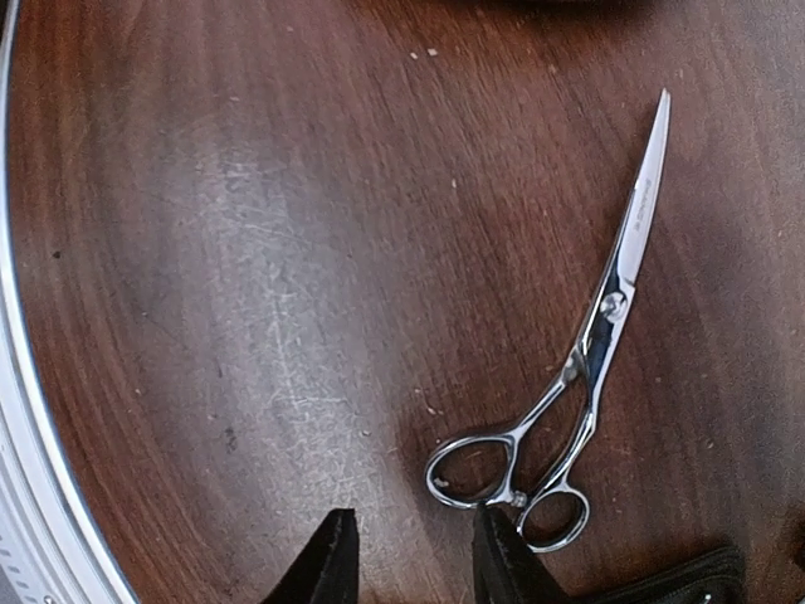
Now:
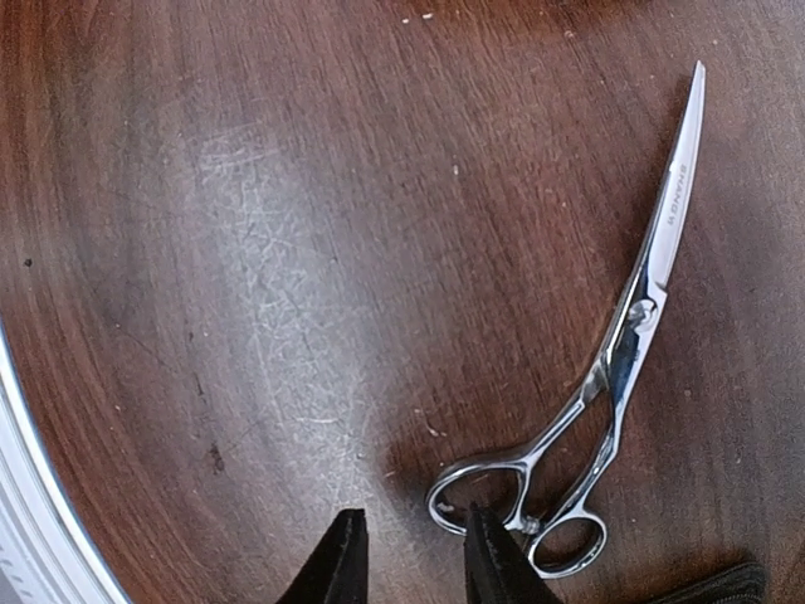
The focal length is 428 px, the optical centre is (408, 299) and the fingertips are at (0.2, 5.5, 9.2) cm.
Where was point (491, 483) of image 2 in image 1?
[482, 460]
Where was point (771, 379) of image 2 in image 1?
[737, 369]
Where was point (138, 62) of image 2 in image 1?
[175, 77]
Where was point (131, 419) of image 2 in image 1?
[150, 402]
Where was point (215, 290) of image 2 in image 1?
[240, 281]
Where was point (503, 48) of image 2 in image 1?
[496, 81]
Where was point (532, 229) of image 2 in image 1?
[518, 233]
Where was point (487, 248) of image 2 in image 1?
[479, 249]
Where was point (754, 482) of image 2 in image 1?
[726, 466]
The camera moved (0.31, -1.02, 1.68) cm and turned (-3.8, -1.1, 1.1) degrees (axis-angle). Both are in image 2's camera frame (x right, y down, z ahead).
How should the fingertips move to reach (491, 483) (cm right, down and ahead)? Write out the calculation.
Match in image 1: (482, 460)
Lens distortion: noticeable, but triangulation still works here
With the camera's turn undone = (482, 460) rotated by (3.8, 1.1, -1.1) degrees = (492, 427)
Disparity in y = 427 - 483 = -56 px
Pixels from centre = 427 - 299 = 128 px
Depth = (focal length * move down - pixels from centre * move ahead) / disparity = (428 * (-1.02) - 128 * 1.68) / (-56) = (-436.56 - 215.04) / (-56) = -651.6 / (-56) = 11.6 cm
Right of the camera ~ 2.4 cm
Down from the camera ~ 5.4 cm
Offset = (right, down, depth) - fingertips = (2.4, 5.4, 11.6) - (0.2, 5.5, 9.2) = (2.2, -0.1, 2.4) cm
Between the fingers? no
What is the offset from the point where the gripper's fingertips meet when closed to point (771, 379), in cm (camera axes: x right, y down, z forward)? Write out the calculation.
Match in image 1: (737, 369)
Lens distortion: too large to triangulate
Depth by eye ~ 9.5 cm
Right of the camera ~ 11.0 cm
Down from the camera ~ 2.4 cm
Offset = (right, down, depth) - fingertips = (11.0, 2.4, 9.5) - (0.2, 5.5, 9.2) = (10.8, -3.1, 0.3) cm
Between the fingers? no
